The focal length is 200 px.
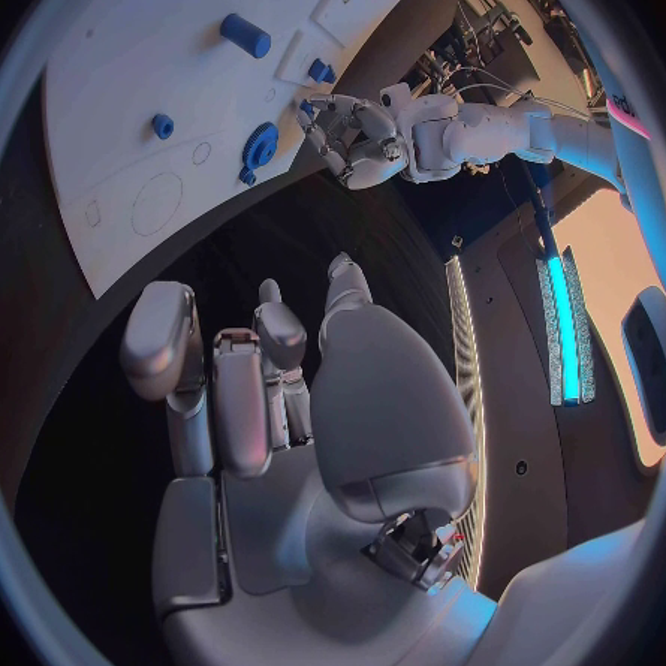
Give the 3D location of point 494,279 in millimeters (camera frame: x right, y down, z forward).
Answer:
(2175, -559, 2174)

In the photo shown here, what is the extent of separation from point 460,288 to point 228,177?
3.166 m

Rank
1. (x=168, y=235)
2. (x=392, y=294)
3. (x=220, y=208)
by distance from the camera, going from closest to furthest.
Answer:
(x=168, y=235), (x=220, y=208), (x=392, y=294)

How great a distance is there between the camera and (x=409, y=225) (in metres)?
2.250

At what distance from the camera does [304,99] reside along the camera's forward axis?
0.205 metres

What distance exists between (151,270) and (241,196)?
19.1 cm

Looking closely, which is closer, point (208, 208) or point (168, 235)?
point (168, 235)

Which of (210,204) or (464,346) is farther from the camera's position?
(464,346)

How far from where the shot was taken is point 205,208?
0.223 m

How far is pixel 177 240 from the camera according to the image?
0.228 m

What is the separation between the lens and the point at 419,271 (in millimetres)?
1997

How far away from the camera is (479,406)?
5.557 ft

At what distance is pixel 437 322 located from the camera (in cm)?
198.4

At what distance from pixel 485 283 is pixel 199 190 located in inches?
121.73

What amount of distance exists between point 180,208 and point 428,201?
10.448 ft

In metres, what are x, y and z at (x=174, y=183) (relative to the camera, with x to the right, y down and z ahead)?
(-0.160, -0.121, 0.143)

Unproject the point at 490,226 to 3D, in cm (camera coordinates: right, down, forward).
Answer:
(252.5, -133.0, 248.6)

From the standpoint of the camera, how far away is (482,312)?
216.4 cm

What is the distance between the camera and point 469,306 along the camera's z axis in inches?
93.56

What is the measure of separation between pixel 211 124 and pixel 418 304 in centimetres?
180.4

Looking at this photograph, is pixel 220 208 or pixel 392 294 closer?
pixel 220 208

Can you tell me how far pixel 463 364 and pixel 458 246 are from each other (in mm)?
1734

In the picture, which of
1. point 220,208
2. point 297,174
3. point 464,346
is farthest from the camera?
point 464,346
